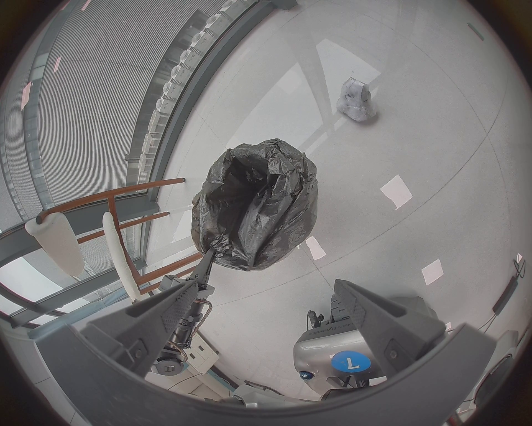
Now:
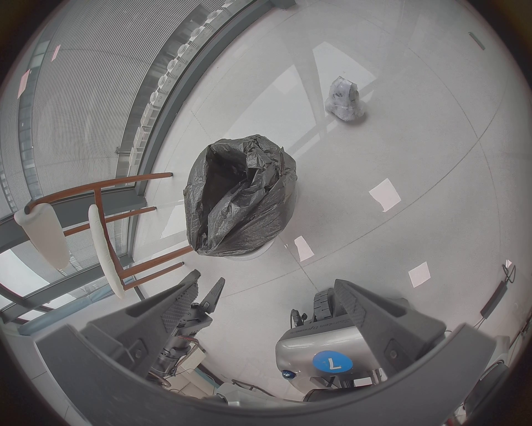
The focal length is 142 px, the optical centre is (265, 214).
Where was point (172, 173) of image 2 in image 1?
[185, 178]
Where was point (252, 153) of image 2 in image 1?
[274, 159]
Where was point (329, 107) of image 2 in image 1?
[341, 108]
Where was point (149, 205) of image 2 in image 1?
[161, 210]
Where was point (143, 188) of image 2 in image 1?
[156, 194]
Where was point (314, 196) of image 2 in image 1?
[329, 197]
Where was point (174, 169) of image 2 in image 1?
[186, 174]
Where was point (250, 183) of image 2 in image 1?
[272, 189]
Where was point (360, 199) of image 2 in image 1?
[375, 199]
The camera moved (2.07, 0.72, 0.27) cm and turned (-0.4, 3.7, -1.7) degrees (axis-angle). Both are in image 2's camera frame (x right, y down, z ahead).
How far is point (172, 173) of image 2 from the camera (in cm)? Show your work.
Match in image 1: (185, 178)
Lens distortion: too large to triangulate
Estimated depth ~ 67.2 cm
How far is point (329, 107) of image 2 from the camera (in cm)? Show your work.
Match in image 1: (341, 108)
Lens distortion: too large to triangulate
Estimated depth ~ 31.3 cm
